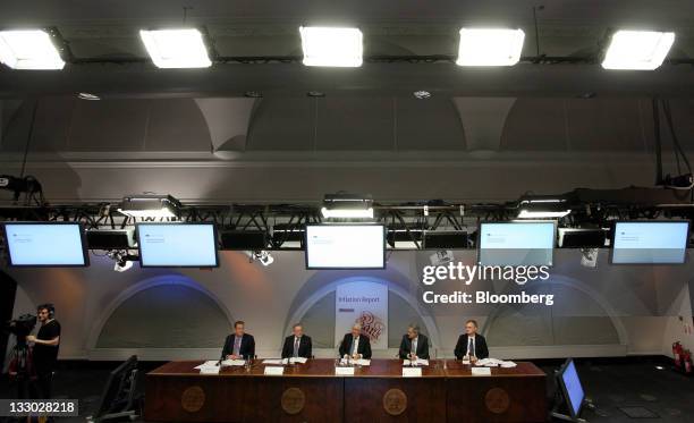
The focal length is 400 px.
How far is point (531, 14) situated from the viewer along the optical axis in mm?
3174

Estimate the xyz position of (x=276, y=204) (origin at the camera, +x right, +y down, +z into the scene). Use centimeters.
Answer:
(-113, -11, 643)

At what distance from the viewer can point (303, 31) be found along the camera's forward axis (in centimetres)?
254

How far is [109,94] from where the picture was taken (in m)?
3.14

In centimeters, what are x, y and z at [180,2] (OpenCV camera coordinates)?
(-127, -160, 309)

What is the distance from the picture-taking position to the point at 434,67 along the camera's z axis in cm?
295

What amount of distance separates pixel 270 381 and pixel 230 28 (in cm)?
411

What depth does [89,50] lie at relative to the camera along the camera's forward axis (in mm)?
4398

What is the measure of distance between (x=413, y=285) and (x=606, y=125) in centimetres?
436

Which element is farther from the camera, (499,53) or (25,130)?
(25,130)

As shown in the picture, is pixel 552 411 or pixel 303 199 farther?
pixel 303 199

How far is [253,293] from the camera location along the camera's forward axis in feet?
26.3

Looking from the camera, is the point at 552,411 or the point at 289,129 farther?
the point at 289,129

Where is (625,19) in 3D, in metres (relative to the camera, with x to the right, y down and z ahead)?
(2.23, -1.54, 3.24)

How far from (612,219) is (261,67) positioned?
16.5 ft

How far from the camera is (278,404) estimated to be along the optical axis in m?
5.13

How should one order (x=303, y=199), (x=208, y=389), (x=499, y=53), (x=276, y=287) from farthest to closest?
(x=276, y=287)
(x=303, y=199)
(x=208, y=389)
(x=499, y=53)

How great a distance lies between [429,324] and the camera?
26.1ft

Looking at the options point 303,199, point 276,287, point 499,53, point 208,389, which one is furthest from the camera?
point 276,287

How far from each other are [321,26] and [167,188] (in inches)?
208

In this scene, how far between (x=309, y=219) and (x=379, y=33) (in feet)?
10.8

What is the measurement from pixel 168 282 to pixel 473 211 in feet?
19.8

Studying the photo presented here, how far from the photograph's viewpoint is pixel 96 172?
6.92 m
